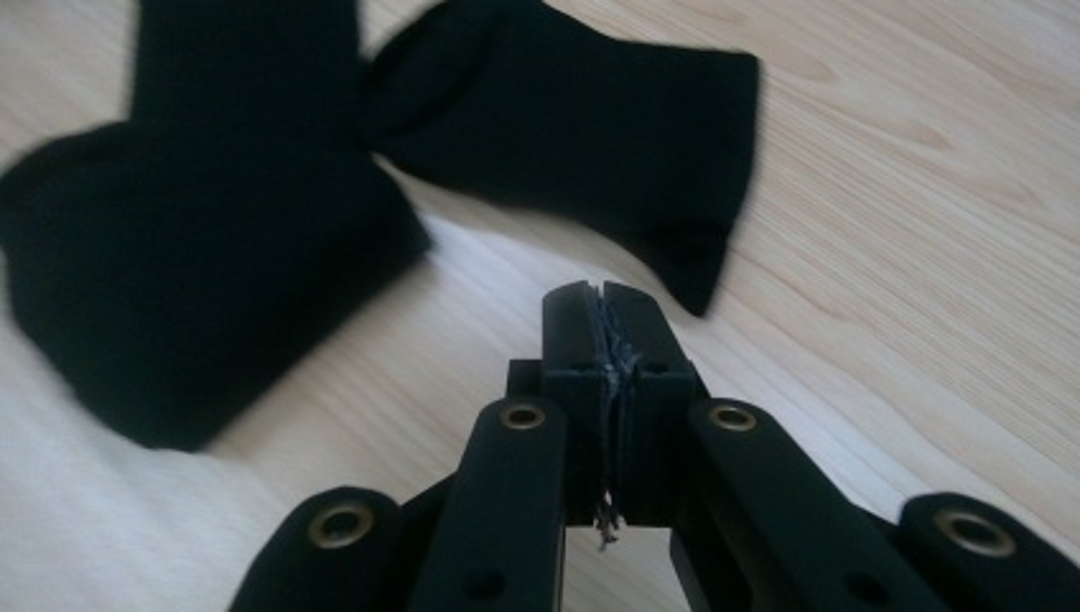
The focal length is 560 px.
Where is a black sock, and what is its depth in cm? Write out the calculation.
Location: (574, 123)
Opposite edges: (371, 70), (744, 191)
Apparent size = √((744 − 371)² + (191 − 70)²) = 392 px
Real size ≈ 13.3 cm
Distance from the camera = focal length × real size ÷ apparent size = 560 × 13.3 ÷ 392 = 19.0 cm
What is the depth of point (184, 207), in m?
0.159
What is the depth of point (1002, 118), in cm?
21.7
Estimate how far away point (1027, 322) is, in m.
0.179
